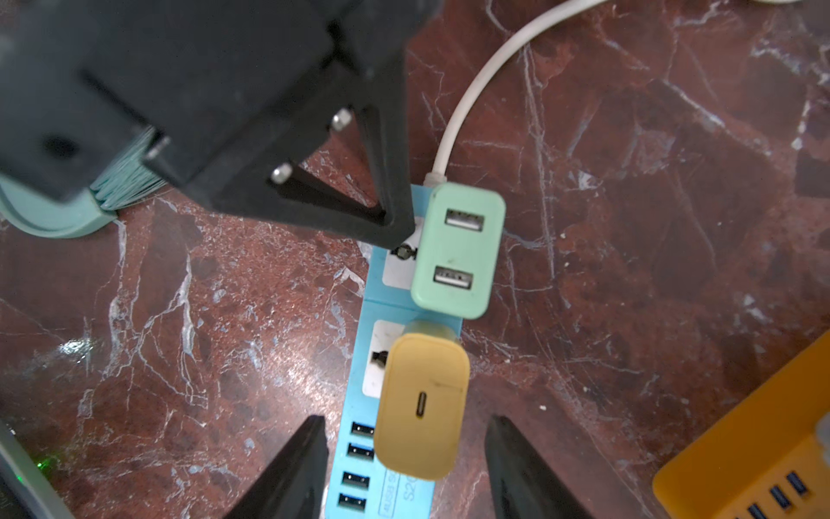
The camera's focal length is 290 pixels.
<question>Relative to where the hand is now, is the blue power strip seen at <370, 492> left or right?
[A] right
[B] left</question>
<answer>B</answer>
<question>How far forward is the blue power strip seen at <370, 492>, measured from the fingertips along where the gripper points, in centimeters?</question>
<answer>1.4 cm.</answer>
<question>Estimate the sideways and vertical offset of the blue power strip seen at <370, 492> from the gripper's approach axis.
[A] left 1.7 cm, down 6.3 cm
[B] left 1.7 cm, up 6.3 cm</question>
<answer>A</answer>
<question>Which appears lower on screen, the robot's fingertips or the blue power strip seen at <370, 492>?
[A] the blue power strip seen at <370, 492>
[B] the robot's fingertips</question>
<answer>A</answer>
